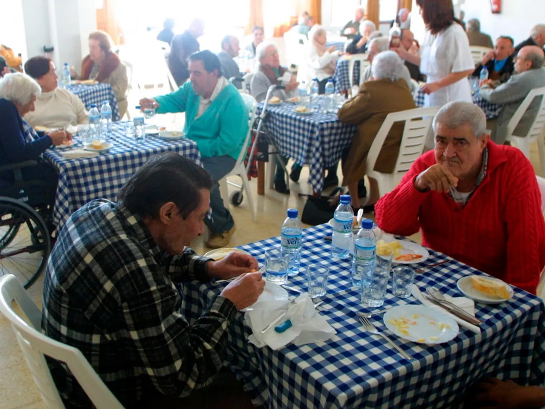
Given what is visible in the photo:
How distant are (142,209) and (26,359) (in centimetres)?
46

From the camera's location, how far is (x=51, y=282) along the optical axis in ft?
4.24

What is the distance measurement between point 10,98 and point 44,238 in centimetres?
78

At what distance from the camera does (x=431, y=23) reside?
3.80m

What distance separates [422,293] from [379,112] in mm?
2316

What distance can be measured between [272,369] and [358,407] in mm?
222

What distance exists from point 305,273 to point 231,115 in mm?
1907

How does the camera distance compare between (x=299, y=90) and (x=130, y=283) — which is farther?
(x=299, y=90)

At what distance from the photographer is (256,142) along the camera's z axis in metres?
4.17

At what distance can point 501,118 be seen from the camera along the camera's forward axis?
185 inches

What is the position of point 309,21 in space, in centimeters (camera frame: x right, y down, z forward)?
(61, -305, 913)

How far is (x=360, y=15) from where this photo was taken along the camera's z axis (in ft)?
31.4

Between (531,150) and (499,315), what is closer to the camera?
(499,315)

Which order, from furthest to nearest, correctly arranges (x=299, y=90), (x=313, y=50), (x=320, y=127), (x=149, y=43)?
(x=149, y=43)
(x=313, y=50)
(x=299, y=90)
(x=320, y=127)

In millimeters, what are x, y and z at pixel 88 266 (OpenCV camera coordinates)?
(-418, 141, 1229)

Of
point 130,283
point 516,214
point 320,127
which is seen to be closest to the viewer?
point 130,283

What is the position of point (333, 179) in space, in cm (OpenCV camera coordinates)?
(50, -20, 447)

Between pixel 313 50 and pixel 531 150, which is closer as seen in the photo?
pixel 531 150

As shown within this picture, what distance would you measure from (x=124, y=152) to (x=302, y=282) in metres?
1.75

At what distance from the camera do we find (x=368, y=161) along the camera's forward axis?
12.4 ft

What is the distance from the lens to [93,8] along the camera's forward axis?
6684 millimetres

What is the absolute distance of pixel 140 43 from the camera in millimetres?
8427

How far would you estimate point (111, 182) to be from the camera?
295cm
